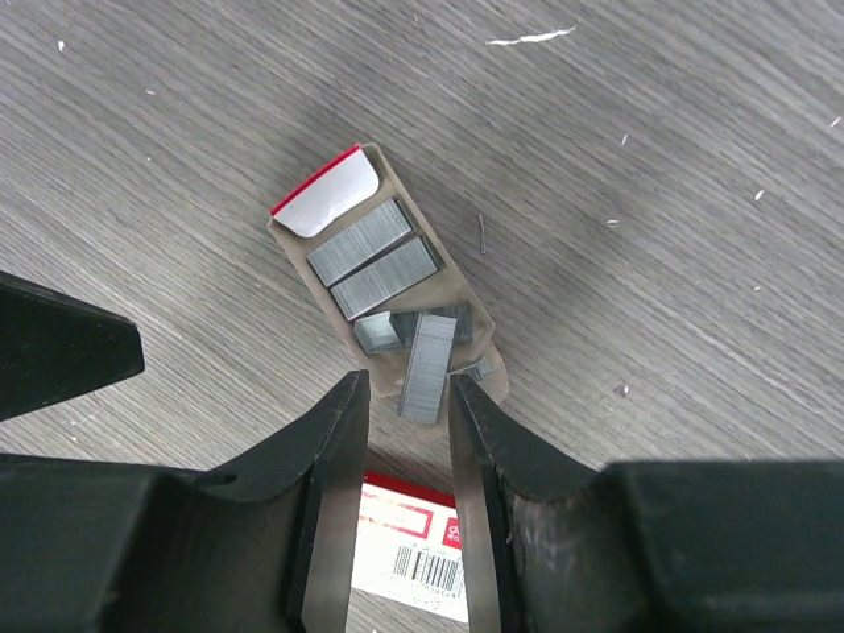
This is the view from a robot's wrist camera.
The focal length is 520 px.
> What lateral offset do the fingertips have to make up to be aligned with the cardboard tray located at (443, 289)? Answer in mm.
12 mm right
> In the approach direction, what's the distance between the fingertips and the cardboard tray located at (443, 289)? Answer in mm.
36 mm
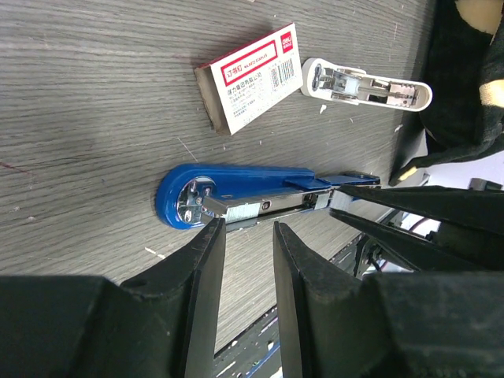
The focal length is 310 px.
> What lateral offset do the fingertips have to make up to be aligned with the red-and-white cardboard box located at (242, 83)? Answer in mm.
3 mm left
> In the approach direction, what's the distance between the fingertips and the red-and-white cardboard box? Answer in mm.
63 mm
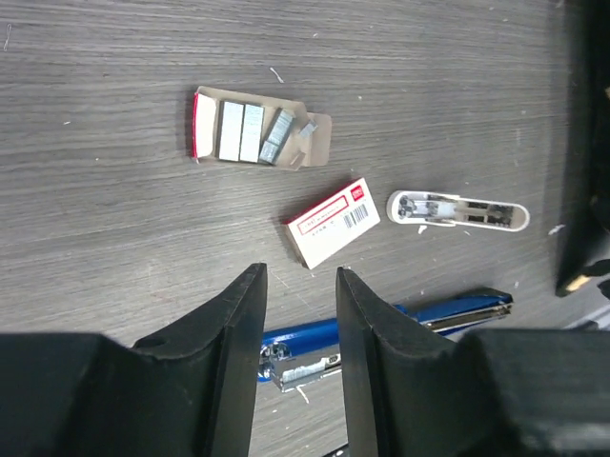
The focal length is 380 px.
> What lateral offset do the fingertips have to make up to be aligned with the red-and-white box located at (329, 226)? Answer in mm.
19 mm right
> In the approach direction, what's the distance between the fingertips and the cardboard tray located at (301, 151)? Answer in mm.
114 mm
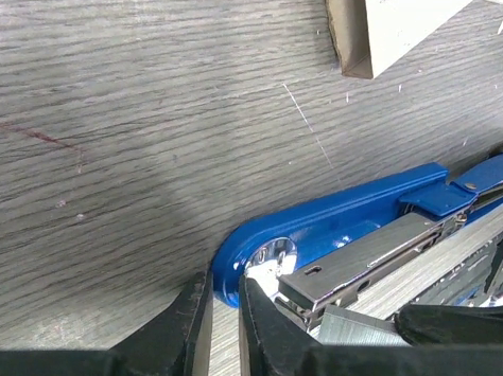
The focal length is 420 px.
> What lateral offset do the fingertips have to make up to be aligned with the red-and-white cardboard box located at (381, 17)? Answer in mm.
46 mm right
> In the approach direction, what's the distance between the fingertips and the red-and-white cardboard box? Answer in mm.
42 mm
